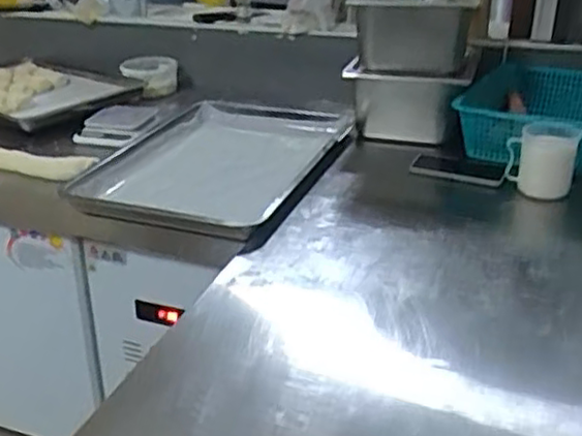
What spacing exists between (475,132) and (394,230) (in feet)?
1.092

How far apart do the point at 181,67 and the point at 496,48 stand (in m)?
0.848

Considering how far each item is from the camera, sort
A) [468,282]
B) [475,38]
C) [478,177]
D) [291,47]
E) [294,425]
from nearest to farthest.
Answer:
1. [294,425]
2. [468,282]
3. [478,177]
4. [475,38]
5. [291,47]

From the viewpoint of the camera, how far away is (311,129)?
61.04 inches

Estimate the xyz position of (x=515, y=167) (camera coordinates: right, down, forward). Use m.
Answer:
(0.389, -0.087, 1.263)

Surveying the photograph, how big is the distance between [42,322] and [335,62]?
815mm

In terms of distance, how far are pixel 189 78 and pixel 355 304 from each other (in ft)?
3.955

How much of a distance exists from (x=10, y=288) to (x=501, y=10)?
5.121 ft

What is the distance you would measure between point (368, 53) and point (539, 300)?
0.653 meters

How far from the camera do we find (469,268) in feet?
3.380

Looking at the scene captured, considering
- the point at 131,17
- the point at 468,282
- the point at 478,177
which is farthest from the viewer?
the point at 131,17

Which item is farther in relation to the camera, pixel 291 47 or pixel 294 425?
pixel 291 47

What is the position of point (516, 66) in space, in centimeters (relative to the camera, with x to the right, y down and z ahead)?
(45.7, -30.7, 147.6)

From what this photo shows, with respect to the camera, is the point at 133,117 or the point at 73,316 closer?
the point at 73,316

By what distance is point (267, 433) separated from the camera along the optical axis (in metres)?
0.743

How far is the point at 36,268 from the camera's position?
1375 mm

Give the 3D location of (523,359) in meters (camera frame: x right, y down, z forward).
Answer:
(0.298, 0.181, 0.932)

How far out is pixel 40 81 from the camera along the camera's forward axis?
1.982 metres

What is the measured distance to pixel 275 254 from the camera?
1068 mm

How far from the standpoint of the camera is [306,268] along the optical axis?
101.9 centimetres

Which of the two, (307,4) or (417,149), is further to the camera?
(307,4)

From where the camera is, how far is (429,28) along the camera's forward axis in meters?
1.325

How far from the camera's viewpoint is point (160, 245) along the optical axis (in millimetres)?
1222
